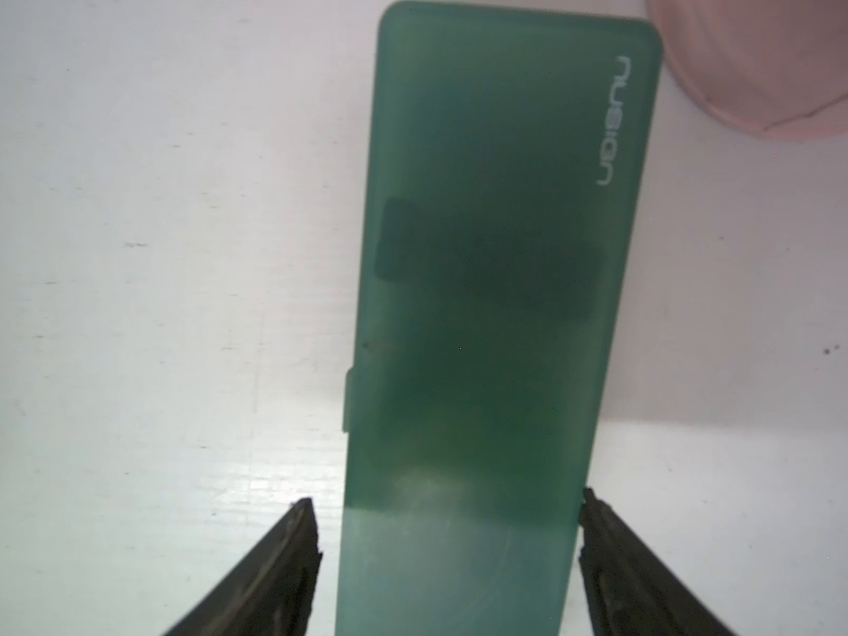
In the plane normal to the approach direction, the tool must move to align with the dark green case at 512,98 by 0.7 in right and 3.7 in up.
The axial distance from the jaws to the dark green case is 1.5 in.
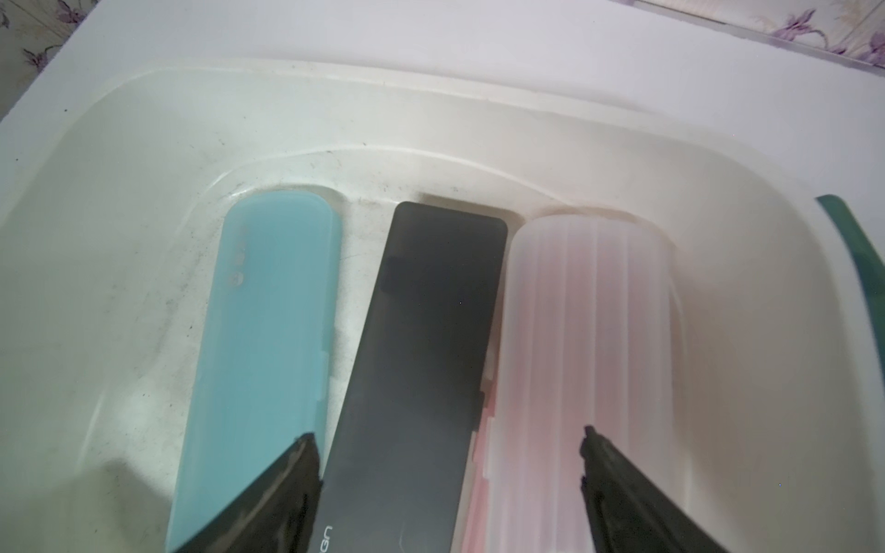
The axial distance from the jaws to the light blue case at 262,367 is 2.9 in.
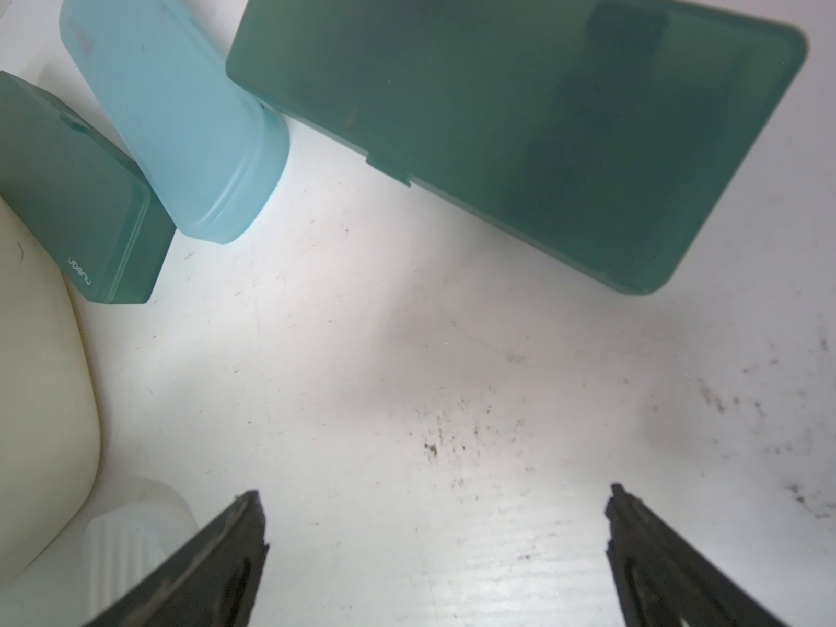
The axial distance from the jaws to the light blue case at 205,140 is 5.0 in.
